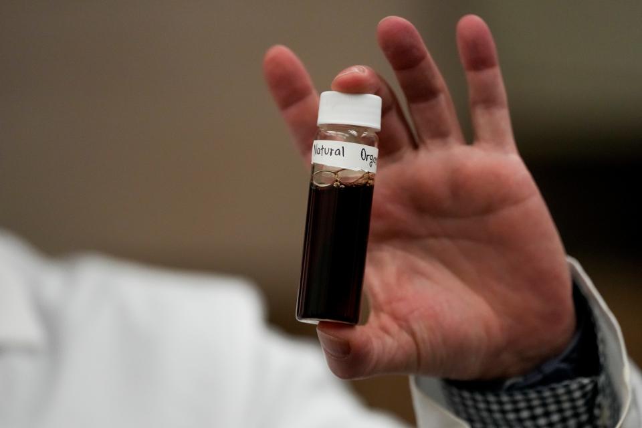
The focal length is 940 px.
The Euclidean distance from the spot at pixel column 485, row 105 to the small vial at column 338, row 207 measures 0.118 m.
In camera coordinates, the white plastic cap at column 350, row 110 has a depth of 0.389 m.
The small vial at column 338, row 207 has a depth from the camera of 0.389 m.
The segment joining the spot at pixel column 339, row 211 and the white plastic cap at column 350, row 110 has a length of 0.042 m.
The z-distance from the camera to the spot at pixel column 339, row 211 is 0.389 m.
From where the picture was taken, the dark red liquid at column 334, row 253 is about 0.391 m away.
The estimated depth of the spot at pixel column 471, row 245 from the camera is 0.471 m.
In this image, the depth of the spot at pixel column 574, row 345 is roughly 0.482 m.
